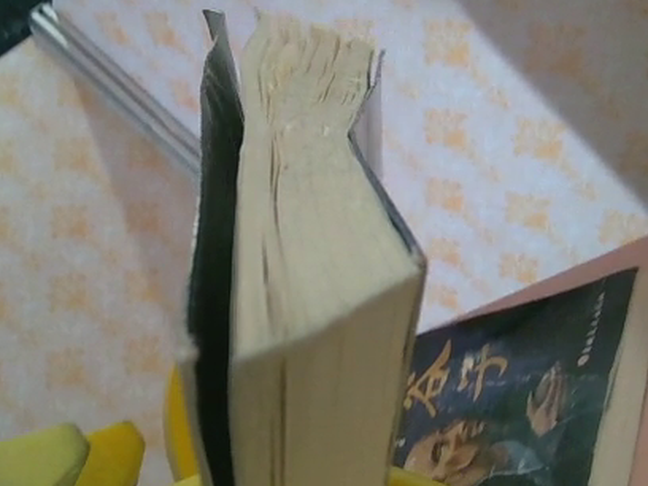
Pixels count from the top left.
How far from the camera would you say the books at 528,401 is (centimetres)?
27 cm

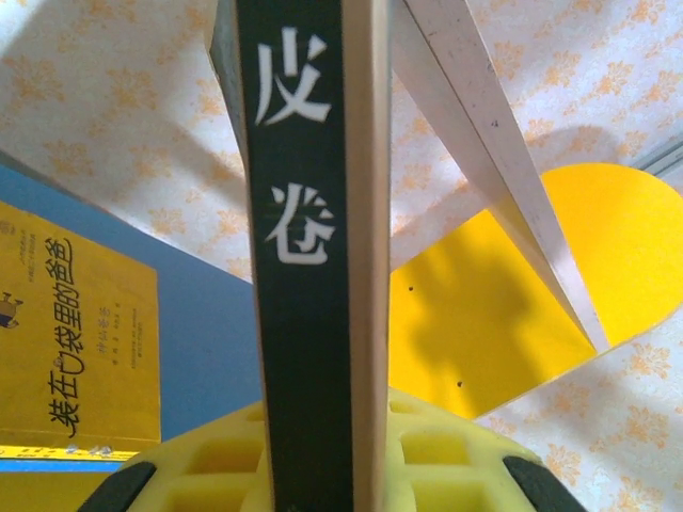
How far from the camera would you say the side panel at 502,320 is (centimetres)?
43 cm

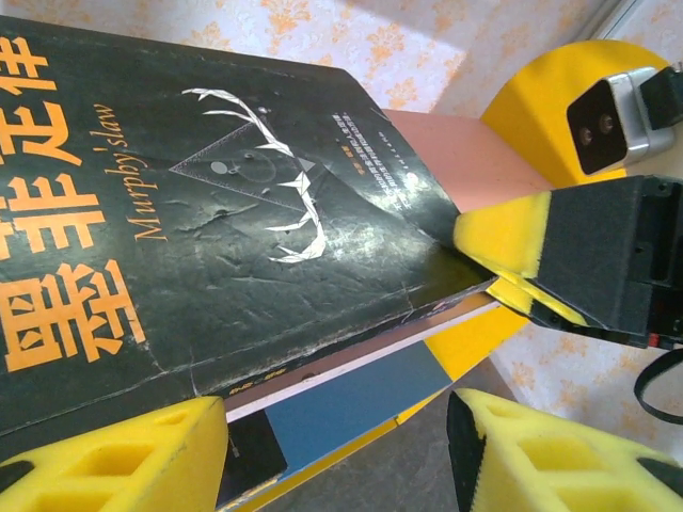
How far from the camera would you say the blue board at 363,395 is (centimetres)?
48 cm

